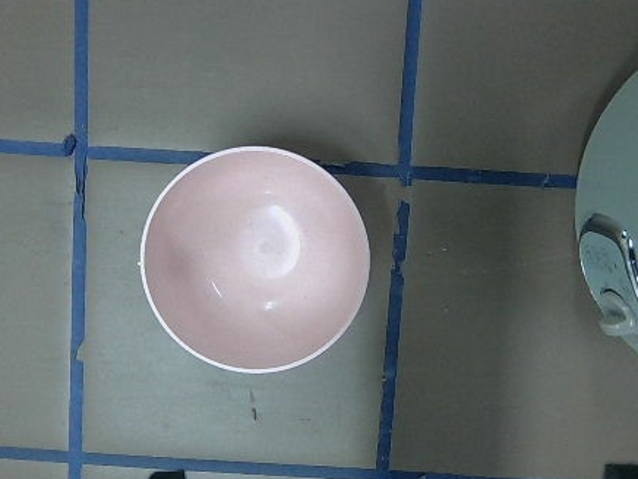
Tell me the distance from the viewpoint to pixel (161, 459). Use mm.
533 mm
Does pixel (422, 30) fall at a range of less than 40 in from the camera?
yes
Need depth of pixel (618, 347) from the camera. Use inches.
20.1 in
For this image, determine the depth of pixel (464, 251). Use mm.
505 mm
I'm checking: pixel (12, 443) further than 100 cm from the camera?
no
